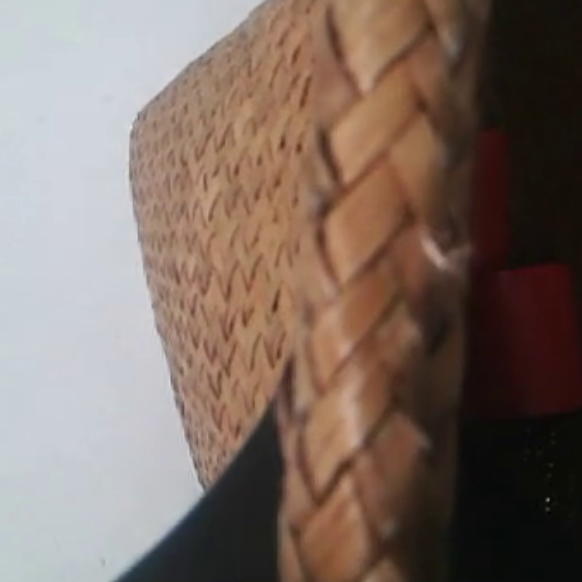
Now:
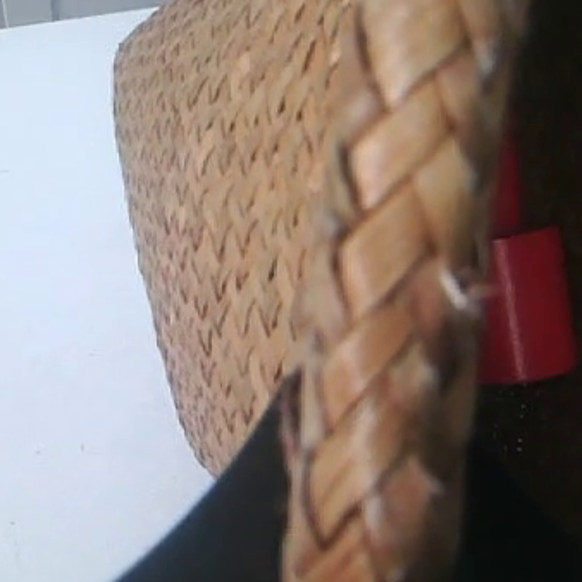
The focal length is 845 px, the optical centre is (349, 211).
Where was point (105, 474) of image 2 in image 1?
hidden
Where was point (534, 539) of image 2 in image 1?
on the gripper
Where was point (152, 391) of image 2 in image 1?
hidden
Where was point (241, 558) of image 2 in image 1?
on the gripper
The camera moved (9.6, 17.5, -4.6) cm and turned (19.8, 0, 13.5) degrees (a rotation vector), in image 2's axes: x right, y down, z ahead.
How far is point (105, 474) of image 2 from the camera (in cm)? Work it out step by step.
Match in image 1: hidden, so can't triangulate
Estimated depth ≈ 38.3 cm
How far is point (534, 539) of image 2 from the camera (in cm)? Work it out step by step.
Match in image 1: it moves with the camera, so can't triangulate
Estimated depth ≈ 7.7 cm
